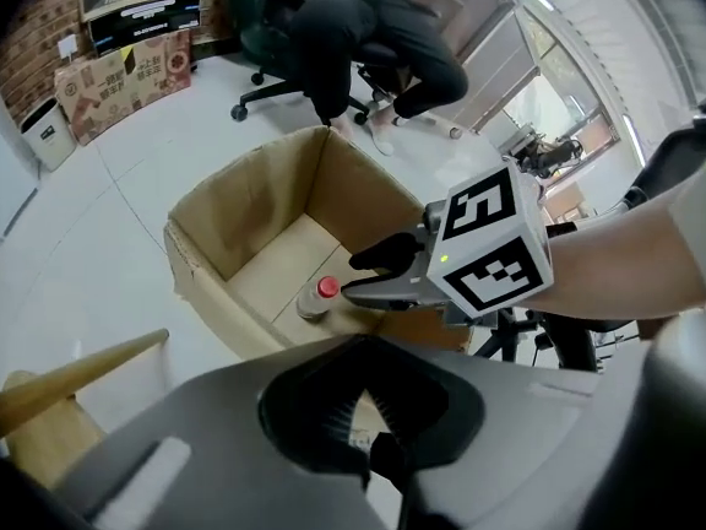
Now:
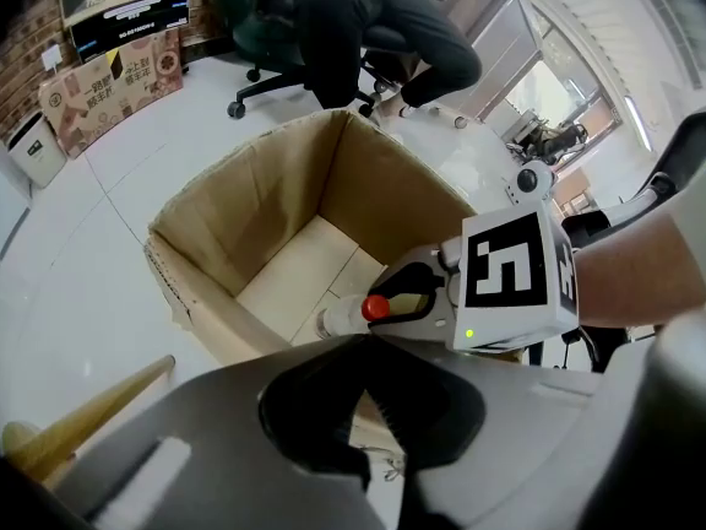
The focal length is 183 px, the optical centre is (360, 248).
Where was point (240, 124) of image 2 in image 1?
[242, 126]
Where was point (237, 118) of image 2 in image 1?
[239, 120]
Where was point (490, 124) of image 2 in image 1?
[486, 136]
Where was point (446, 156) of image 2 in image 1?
[440, 164]
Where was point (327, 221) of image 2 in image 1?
[313, 219]
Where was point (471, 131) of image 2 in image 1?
[465, 142]
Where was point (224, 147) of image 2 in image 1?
[225, 148]
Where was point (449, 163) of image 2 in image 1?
[442, 171]
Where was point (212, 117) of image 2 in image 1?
[217, 117]
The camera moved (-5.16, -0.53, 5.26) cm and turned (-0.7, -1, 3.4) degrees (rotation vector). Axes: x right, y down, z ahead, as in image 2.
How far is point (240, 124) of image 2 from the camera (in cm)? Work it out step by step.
In image 1: (242, 126)
Lens distortion: too large to triangulate
Estimated depth ≈ 56.7 cm
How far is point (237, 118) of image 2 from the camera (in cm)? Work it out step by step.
In image 1: (239, 120)
Lens distortion: too large to triangulate
Estimated depth ≈ 56.6 cm
